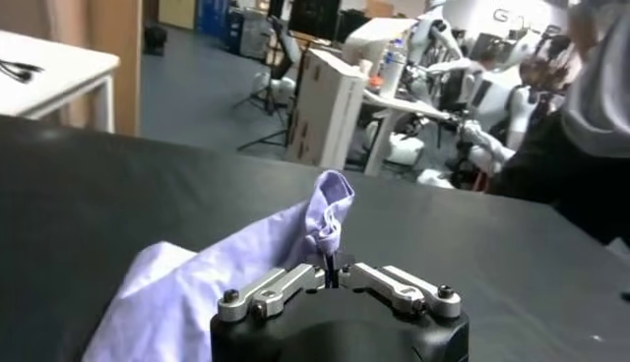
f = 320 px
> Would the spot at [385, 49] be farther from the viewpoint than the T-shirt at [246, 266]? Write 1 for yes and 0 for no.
1
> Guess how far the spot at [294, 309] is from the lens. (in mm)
About 158 mm.
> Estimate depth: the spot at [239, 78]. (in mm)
About 4425 mm.
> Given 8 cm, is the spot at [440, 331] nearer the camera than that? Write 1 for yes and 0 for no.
0
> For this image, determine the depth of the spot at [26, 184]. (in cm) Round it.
About 39 cm.
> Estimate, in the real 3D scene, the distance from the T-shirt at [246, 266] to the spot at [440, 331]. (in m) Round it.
About 0.19 m.
